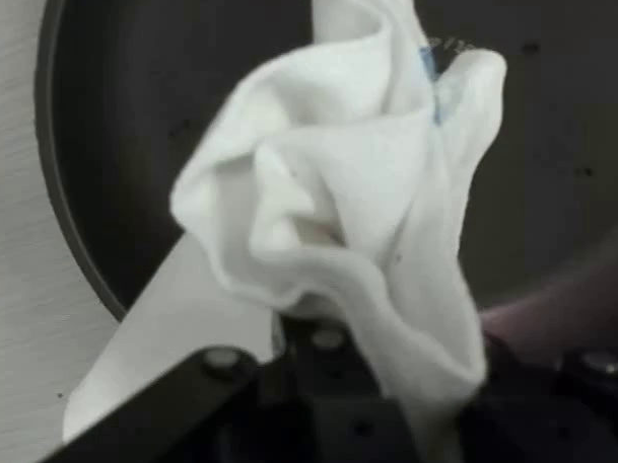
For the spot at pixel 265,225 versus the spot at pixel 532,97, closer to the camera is the spot at pixel 265,225.
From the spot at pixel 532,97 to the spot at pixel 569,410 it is 255 mm.
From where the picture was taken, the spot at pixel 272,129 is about 143 mm away.
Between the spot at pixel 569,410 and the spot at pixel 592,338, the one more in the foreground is the spot at pixel 569,410.
